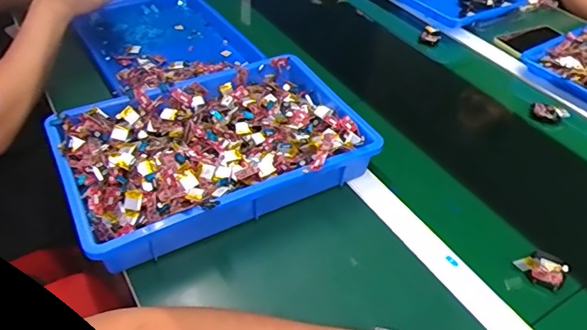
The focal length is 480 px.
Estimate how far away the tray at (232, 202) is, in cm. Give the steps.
Edge pixels: (75, 230), (375, 130)
Actual size ≈ 42.2 cm
Apparent size = √((375 - 75)² + (230 - 130)²) = 316 px
Depth = focal length × actual size / apparent size = 480 × 42.2 / 316 = 64.1 cm
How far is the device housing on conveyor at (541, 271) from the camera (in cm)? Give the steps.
Edge pixels: (513, 260), (562, 284)
Actual size ≈ 6.3 cm
Apparent size = √((562 - 513)² + (284 - 260)²) = 55 px
Depth = focal length × actual size / apparent size = 480 × 6.3 / 55 = 55.0 cm
